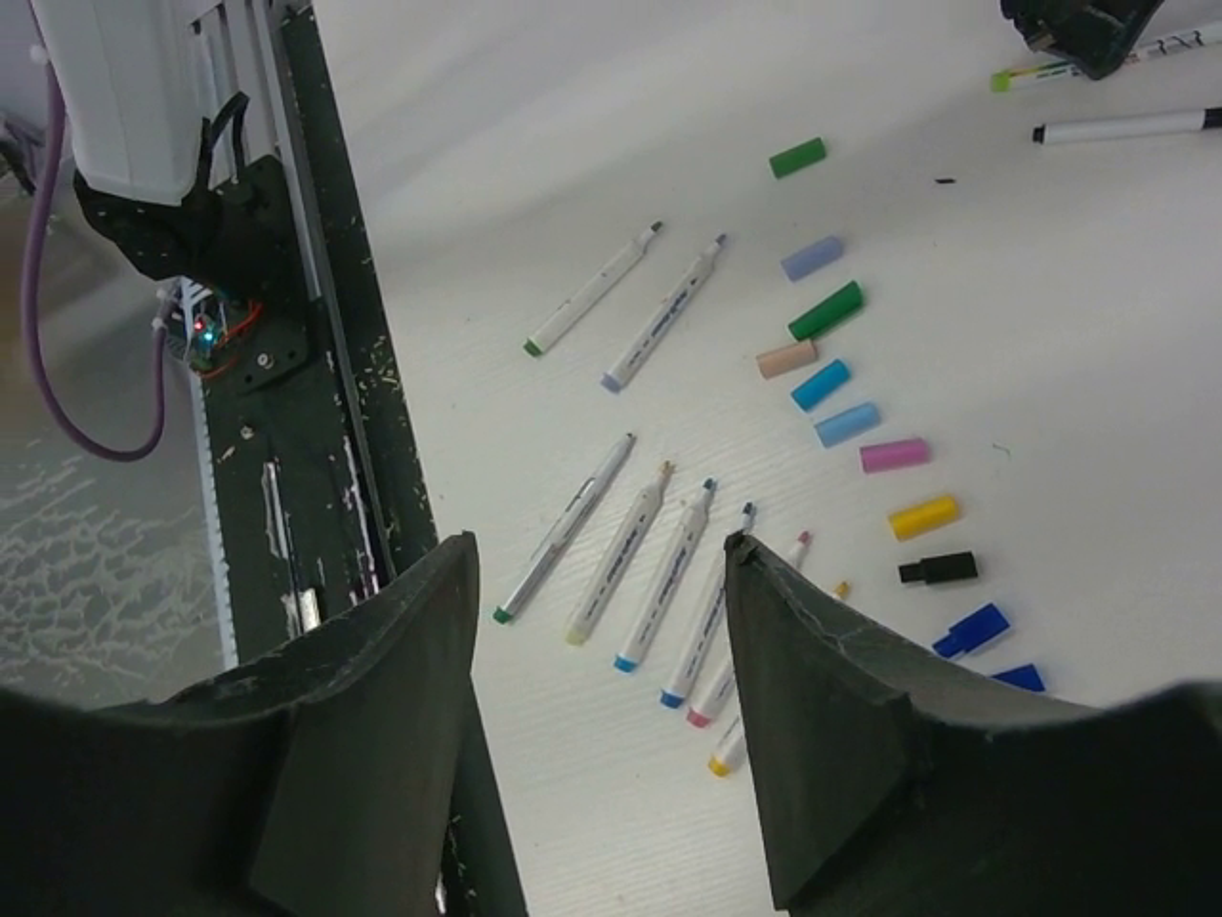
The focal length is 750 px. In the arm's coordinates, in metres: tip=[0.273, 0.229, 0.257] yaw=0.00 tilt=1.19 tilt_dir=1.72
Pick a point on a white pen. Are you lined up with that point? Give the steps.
White pen: pixel (579, 511)
Going straight down, the gripper lands at: (776, 620)
Error right in the picture ≈ -0.105 m
Error up in the picture ≈ 0.064 m
Picture right, in the arm's axes = (cos(yaw), sin(yaw)) = (cos(0.00), sin(0.00)) = (1.000, 0.000)
Picture up, in the arm's axes = (-sin(yaw), cos(yaw)) = (0.000, 1.000)
Move = error right × picture right + error up × picture up = -0.105 × (1.000, 0.000) + 0.064 × (0.000, 1.000) = (-0.105, 0.064) m
Goal = tip + move = (0.273, 0.229) + (-0.105, 0.064) = (0.168, 0.293) m
Distance to move = √((-0.105)² + 0.064²) = 0.123 m
Lined up (within 0.02 m)? 0.123 ≥ 0.02, so no
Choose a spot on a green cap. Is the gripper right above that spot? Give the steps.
Green cap: pixel (846, 300)
Going straight down, the gripper lands at: (776, 620)
Error right in the picture ≈ 0.050 m
Error up in the picture ≈ 0.163 m
Picture right, in the arm's axes = (cos(yaw), sin(yaw)) = (cos(0.00), sin(0.00)) = (1.000, 0.000)
Picture up, in the arm's axes = (-sin(yaw), cos(yaw)) = (0.000, 1.000)
Move = error right × picture right + error up × picture up = 0.050 × (1.000, 0.000) + 0.163 × (0.000, 1.000) = (0.050, 0.163) m
Goal = tip + move = (0.273, 0.229) + (0.050, 0.163) = (0.323, 0.392) m
Distance to move = √(0.050² + 0.163²) = 0.170 m
Lined up (within 0.02 m)? 0.170 ≥ 0.02, so no
